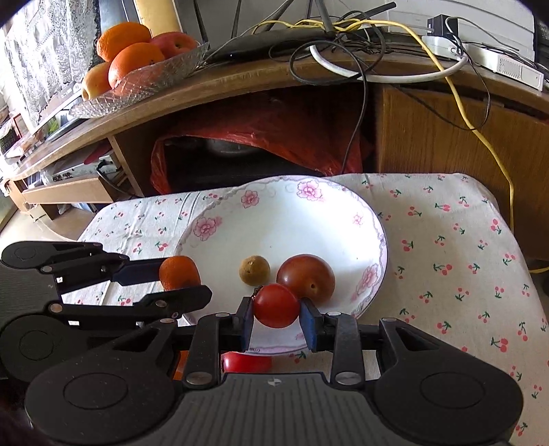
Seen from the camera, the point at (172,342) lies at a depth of 81 mm.
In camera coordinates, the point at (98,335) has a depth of 89 mm.
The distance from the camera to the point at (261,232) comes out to 253 mm.
